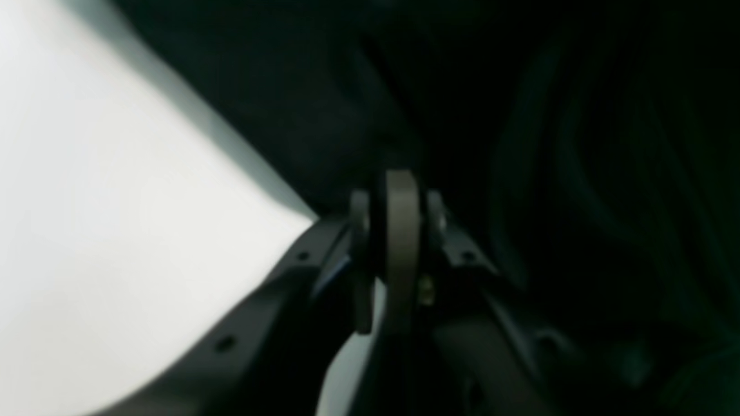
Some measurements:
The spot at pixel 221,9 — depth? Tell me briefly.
Maybe 0.139 m.
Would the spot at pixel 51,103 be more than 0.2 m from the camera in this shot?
Nope
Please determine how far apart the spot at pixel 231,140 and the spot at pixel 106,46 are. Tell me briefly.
Around 0.058 m, point to point.
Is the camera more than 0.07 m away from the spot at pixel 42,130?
Yep
